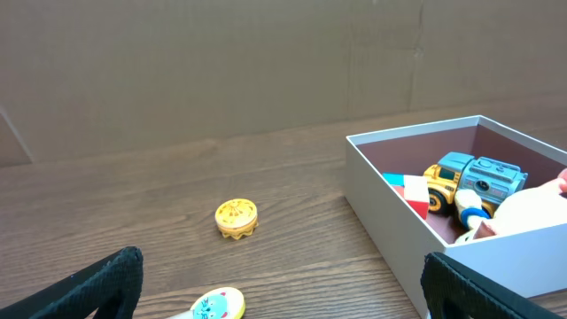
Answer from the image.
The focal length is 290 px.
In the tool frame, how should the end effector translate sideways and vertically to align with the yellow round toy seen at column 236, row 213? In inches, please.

Shift 2.3 inches left and 5.5 inches down.

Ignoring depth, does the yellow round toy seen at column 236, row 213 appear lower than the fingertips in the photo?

No.

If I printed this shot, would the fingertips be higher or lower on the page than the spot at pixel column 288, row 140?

The fingertips are lower in the shot.

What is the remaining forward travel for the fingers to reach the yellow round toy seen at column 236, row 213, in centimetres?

21.5 centimetres more.

